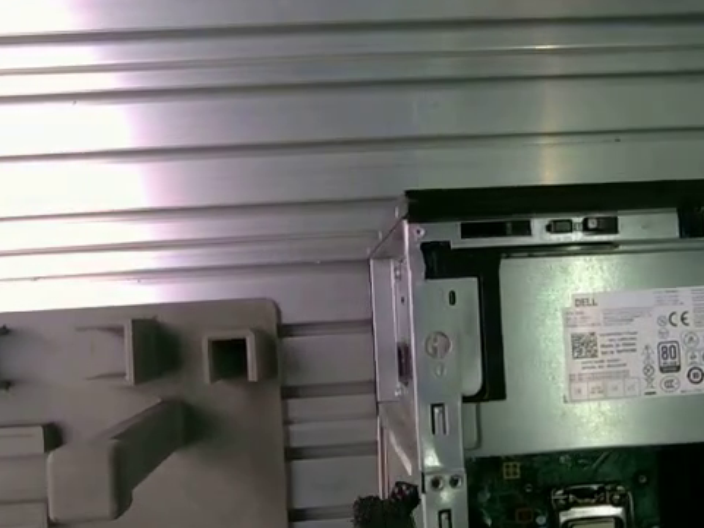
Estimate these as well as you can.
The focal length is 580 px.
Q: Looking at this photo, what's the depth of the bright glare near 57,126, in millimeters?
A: 378 mm.
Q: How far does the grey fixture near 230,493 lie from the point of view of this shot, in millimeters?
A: 356 mm.
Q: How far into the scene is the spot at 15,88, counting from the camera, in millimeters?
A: 379 mm.
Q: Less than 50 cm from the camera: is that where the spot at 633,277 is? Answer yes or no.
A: Yes.
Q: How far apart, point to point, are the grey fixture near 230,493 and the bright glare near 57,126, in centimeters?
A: 26.1 cm.
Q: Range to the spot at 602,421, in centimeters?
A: 22.2 cm.
